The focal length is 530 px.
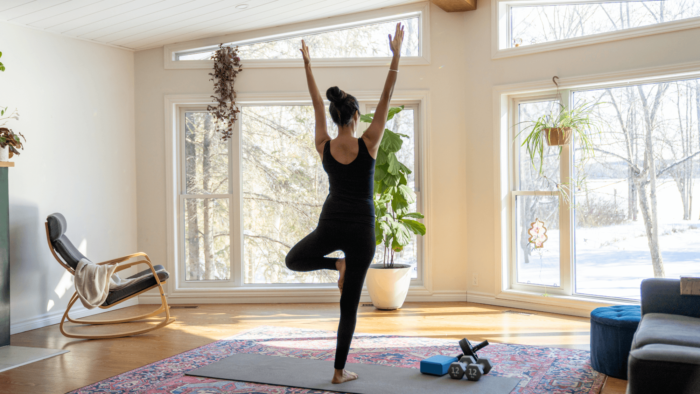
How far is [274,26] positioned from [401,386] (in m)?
3.81

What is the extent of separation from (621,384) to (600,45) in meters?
2.86

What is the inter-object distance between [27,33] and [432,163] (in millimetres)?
3683

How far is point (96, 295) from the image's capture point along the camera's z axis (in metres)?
3.84

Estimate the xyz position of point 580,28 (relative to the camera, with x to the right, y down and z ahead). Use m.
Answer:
(2.00, -1.46, 4.60)

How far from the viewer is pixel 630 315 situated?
291 centimetres

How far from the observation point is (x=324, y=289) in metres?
5.19

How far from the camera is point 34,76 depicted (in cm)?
436

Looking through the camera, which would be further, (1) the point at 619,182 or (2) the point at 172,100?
(2) the point at 172,100

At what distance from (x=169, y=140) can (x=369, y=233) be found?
3.38 meters

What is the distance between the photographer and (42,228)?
440 centimetres

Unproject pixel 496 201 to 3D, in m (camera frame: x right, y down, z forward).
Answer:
(1.37, 0.04, 4.95)

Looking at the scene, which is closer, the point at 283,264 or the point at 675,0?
the point at 675,0

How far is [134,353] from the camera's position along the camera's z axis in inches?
137

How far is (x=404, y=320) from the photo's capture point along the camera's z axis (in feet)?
14.4

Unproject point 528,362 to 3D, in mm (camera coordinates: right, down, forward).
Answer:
(1062, 982, 3146)

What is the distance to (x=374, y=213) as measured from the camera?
2.58 meters

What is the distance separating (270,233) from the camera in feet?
17.5

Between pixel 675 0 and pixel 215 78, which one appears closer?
pixel 675 0

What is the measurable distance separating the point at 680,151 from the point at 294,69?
11.3 ft

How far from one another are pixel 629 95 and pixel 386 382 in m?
3.22
